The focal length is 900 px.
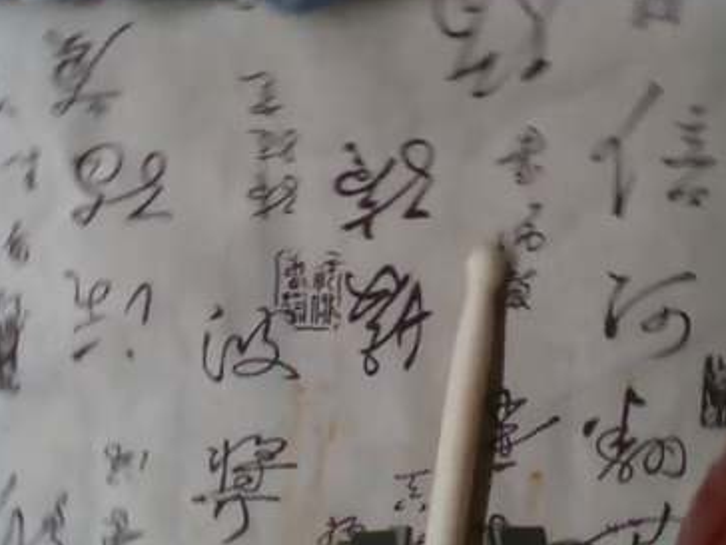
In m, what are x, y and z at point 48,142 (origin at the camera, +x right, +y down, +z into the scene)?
(-0.125, -0.052, 0.380)

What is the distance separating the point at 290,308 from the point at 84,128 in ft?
0.354

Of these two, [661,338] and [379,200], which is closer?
[661,338]

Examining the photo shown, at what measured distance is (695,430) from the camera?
0.328 m

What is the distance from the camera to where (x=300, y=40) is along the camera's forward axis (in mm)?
342

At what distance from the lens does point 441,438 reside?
1.130ft

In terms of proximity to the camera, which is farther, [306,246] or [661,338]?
[306,246]

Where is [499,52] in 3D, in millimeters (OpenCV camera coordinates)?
(50, -80, 327)

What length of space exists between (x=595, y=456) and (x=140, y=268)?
0.640 feet

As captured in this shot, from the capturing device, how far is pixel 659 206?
0.325 m

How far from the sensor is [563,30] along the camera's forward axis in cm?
31.8

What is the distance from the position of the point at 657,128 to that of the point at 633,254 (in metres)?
0.047

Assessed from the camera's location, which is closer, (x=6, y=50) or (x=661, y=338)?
(x=661, y=338)

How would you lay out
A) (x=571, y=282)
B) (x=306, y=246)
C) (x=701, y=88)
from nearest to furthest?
1. (x=701, y=88)
2. (x=571, y=282)
3. (x=306, y=246)

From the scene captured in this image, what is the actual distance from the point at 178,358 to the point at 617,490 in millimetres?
182

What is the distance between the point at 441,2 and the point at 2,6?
172mm

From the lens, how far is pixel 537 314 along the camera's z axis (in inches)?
13.34

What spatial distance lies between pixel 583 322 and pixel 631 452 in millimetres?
53

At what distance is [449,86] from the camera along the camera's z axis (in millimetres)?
335

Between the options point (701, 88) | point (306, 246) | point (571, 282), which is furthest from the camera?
point (306, 246)

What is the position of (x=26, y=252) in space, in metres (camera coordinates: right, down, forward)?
(-0.136, -0.008, 0.388)

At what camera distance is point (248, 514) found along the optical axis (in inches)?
14.62

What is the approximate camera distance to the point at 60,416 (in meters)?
0.389
